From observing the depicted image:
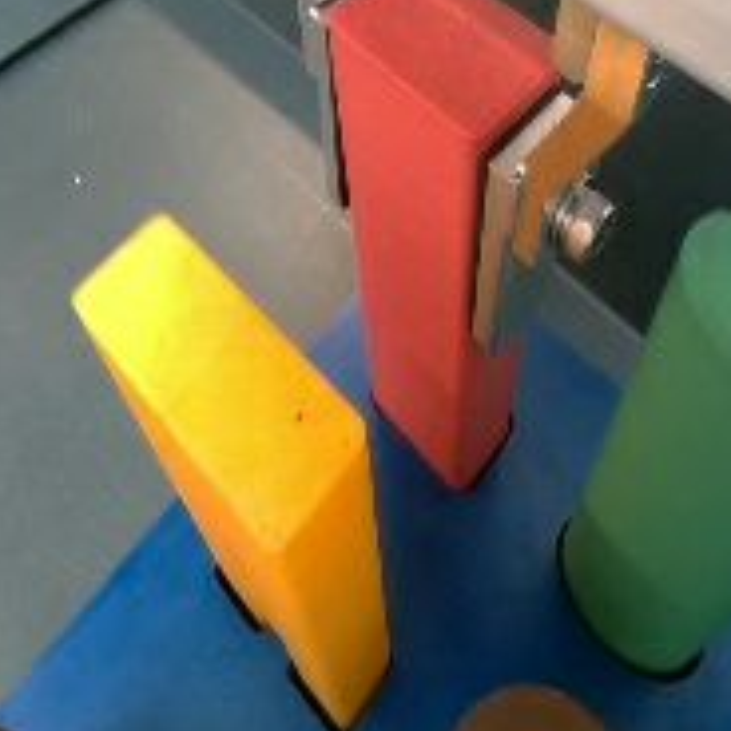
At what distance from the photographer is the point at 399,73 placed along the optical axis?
4.53 inches

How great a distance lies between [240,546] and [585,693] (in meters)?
0.11

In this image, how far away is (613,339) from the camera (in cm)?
27.1

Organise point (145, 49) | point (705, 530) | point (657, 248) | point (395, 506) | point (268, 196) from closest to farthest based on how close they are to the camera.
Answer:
1. point (705, 530)
2. point (395, 506)
3. point (657, 248)
4. point (268, 196)
5. point (145, 49)

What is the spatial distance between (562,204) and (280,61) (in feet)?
0.96

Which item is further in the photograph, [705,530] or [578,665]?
[578,665]

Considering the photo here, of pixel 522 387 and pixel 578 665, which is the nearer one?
pixel 578 665

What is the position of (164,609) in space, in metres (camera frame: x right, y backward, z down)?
(-0.060, -0.188, 0.055)

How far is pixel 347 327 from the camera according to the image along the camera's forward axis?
0.22 m

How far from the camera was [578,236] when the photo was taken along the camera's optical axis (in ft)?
0.36

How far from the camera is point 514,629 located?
177mm

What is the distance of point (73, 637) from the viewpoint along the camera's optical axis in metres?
0.19

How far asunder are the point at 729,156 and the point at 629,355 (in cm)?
7.5

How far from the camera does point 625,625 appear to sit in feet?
0.52

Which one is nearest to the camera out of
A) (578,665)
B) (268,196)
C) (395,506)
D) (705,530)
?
(705,530)

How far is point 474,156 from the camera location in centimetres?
11.0

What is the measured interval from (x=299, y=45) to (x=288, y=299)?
0.450 feet

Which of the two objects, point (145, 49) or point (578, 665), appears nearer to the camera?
point (578, 665)

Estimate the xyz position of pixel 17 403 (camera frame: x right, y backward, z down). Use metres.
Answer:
(-0.154, -0.282, 0.013)

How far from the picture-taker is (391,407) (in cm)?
20.2

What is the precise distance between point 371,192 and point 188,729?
0.12 metres

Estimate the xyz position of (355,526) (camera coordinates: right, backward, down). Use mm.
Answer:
(-2, -107, 21)

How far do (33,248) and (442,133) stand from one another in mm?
276
